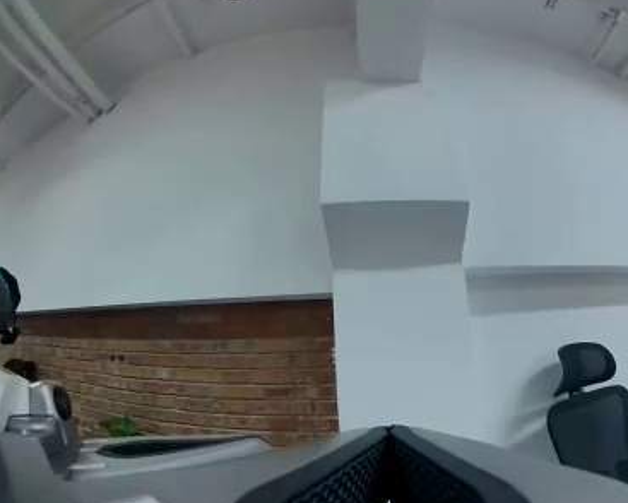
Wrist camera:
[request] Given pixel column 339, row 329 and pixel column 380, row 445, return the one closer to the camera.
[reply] pixel column 380, row 445
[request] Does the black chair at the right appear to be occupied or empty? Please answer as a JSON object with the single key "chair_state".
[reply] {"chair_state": "empty"}
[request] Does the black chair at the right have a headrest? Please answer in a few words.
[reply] Yes, it does.
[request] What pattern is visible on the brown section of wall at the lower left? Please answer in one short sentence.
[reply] It shows horizontal courses of bricks separated by mortar lines.
